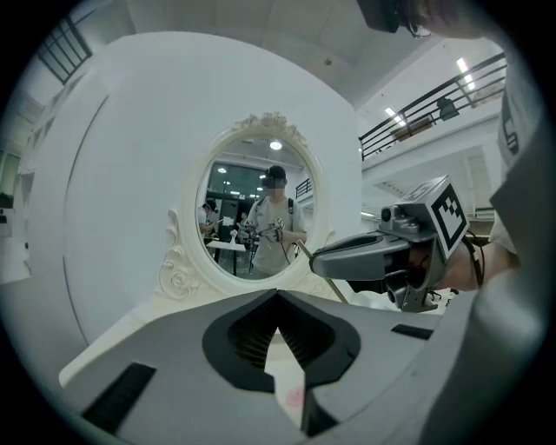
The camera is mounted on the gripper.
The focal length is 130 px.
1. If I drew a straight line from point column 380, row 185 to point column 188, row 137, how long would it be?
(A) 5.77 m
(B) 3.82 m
(B) 3.82 m
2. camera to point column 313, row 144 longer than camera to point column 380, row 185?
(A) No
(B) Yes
(A) No
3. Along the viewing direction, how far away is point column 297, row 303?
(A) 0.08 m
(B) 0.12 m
(A) 0.08 m
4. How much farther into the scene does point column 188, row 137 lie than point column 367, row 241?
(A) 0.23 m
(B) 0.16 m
(A) 0.23 m
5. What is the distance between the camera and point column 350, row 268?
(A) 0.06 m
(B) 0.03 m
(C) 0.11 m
(C) 0.11 m
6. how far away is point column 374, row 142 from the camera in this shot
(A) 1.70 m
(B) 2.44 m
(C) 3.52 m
(B) 2.44 m
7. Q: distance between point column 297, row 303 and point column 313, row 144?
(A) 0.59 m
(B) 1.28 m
(A) 0.59 m
